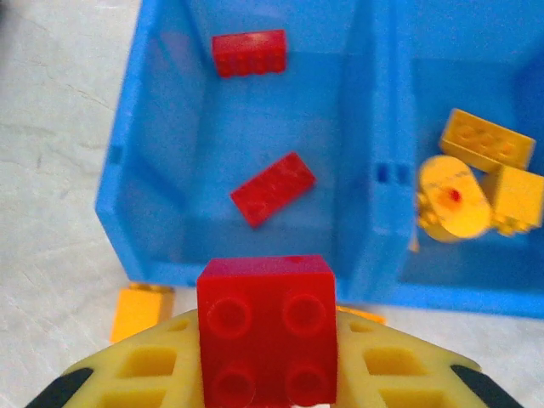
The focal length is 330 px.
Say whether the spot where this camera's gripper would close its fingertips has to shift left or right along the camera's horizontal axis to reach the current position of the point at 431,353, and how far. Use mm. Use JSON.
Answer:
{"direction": "right", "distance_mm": 32}

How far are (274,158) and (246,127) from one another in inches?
1.55

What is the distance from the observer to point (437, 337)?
252 millimetres

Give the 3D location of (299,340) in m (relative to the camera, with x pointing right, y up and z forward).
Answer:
(0.007, -0.029, 0.072)

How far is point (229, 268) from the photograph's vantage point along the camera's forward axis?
0.08 meters

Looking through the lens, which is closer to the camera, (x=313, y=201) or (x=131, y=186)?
(x=131, y=186)

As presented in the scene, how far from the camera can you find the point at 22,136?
1.021 ft

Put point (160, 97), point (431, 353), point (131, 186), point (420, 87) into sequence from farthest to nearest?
point (420, 87) > point (160, 97) > point (131, 186) > point (431, 353)

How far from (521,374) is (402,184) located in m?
0.20

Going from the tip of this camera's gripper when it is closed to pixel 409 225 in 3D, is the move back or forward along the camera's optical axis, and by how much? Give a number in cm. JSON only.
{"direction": "forward", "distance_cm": 6.9}

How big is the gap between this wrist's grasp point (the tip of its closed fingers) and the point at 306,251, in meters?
0.18

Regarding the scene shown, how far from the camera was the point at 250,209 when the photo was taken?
25.9cm

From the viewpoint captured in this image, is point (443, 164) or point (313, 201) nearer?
point (443, 164)

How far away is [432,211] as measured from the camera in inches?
9.55

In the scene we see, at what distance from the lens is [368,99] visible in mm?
193

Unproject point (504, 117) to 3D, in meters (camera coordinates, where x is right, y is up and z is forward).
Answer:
(0.207, 0.076, 0.288)

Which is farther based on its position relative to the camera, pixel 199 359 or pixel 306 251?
pixel 306 251

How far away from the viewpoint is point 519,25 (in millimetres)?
259

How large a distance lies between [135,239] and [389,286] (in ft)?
0.49

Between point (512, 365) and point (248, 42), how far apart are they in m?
0.33

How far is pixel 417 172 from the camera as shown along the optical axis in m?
0.28

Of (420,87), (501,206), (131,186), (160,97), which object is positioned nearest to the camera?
(131,186)

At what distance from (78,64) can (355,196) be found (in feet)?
0.99

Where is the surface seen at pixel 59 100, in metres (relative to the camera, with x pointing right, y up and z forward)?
(-0.200, 0.101, 0.319)

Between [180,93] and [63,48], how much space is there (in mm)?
178

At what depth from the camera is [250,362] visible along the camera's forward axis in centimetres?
7.2

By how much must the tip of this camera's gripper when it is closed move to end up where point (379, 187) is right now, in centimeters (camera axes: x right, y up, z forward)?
(5.6, 4.4, 7.5)
